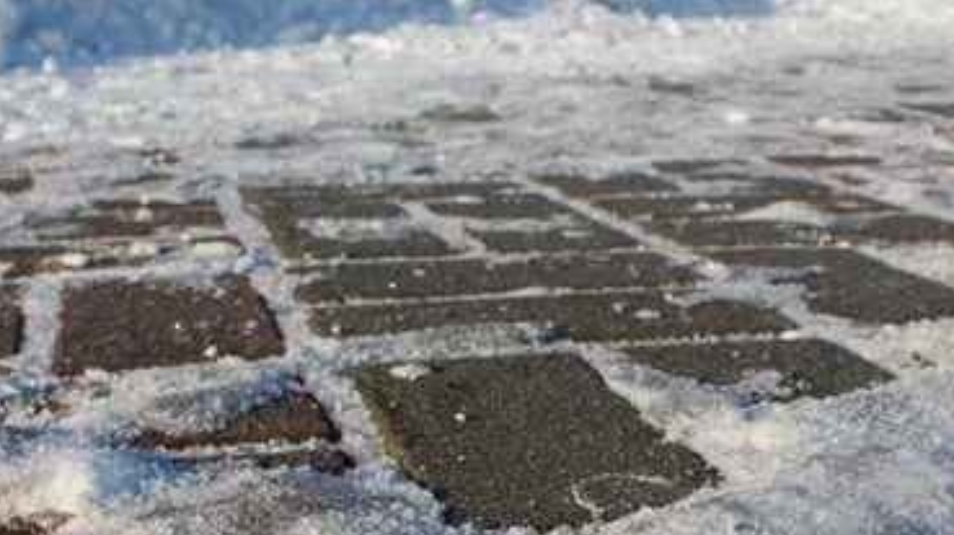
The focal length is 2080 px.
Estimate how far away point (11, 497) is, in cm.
66.2
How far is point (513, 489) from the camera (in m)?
0.67
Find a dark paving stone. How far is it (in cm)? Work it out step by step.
Location: (559, 319)
Opposite edges: (311, 319), (792, 324)
Size in the image = sqrt((792 - 311)**2 + (324 - 319)**2) = 481 px
True size ~ 19.5 cm
Distance = focal length * true size / size in the image = 2080 * 19.5 / 481 = 84.3 cm
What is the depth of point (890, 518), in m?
0.65
